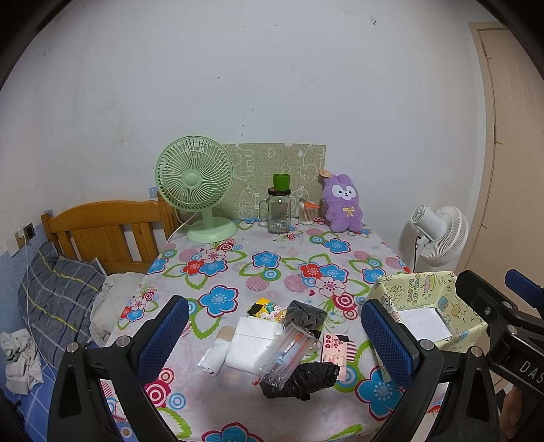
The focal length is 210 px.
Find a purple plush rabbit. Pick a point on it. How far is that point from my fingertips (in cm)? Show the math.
Where the fingertips would meet: pixel (273, 292), depth ≈ 13.1 cm
Purple plush rabbit: pixel (342, 204), depth ≈ 67.3 cm
Forward = object depth - fingertip depth = 67.3 - 13.1 = 54.2 cm
Right of the fingertips ≈ 22.9 cm
Down from the fingertips ≈ -14.6 cm
Total distance = √(forward² + right² + down²) = √(54.2² + 22.9² + (-14.6)²) = 60.6 cm
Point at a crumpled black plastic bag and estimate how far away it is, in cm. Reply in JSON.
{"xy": [301, 377], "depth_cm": 22.4}
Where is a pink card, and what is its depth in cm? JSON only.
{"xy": [335, 350], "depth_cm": 28.6}
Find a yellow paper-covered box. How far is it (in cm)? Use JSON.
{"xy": [425, 299], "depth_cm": 32.5}
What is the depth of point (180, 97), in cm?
56.1
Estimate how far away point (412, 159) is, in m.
0.727
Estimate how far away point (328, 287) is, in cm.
44.0
